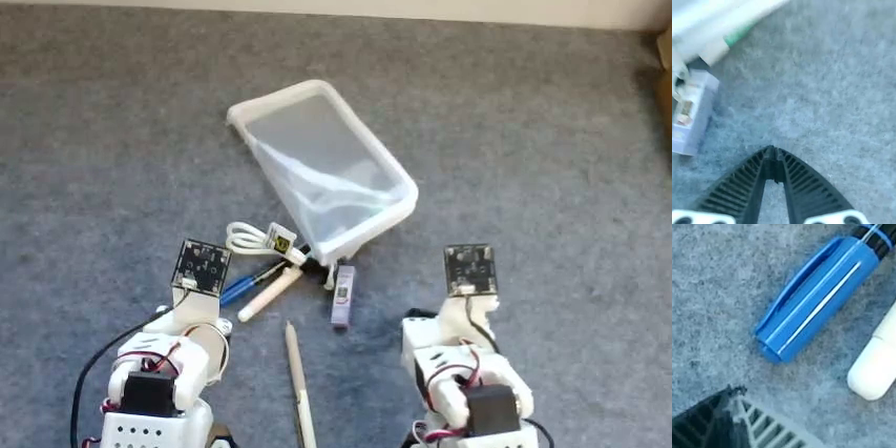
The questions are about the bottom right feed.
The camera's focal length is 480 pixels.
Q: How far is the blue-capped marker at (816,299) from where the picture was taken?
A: 133 millimetres.
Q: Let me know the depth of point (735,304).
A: 142 millimetres.
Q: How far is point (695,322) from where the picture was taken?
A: 142 millimetres.
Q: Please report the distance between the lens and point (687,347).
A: 141 millimetres.
